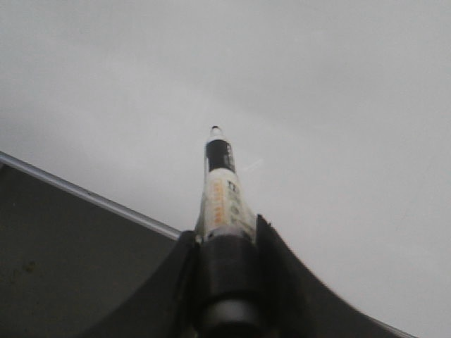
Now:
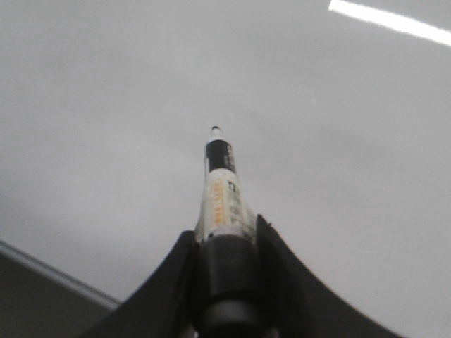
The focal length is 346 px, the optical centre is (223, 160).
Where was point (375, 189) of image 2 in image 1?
[350, 109]
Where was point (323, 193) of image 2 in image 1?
[306, 114]
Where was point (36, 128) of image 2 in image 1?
[47, 57]
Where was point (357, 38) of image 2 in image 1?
out of view
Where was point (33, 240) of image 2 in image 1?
[50, 162]
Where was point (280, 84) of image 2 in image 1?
[270, 13]
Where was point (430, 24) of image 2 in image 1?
out of view
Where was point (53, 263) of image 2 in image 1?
[70, 182]
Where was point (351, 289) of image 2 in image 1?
[327, 196]
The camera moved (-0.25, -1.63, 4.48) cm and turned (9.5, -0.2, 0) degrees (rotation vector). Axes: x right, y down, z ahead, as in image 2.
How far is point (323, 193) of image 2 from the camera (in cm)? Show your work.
In image 1: (306, 114)
Lens distortion: small
With the camera's turn undone = (306, 114) rotated by (-9.5, 0.2, 0) degrees = (307, 172)
Parallax in y = 172 - 193 = -21 px
Pixels from centre = 172 - 160 = 12 px
Depth = (focal length · move down - pixels from centre · move ahead) / parallax = (346 · (-1.63) - 12 · 4.48) / (-21) = (-563.98 - 53.76) / (-21) = -617.74 / (-21) = 29.4 cm
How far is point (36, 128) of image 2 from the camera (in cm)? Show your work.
In image 1: (47, 57)
Lens distortion: small
With the camera's turn undone = (47, 57) rotated by (-9.5, 0.2, 0) degrees = (54, 117)
Parallax in x = 54 - 36 = 18 px
Pixels from centre = 54 - 223 = -169 px
Depth = (focal length · move right - pixels from centre · move ahead) / parallax = (346 · (-0.25) - (-169) · 4.48) / 18 = (-86.5 - (-757.12)) / 18 = 670.62 / 18 = 37.3 cm
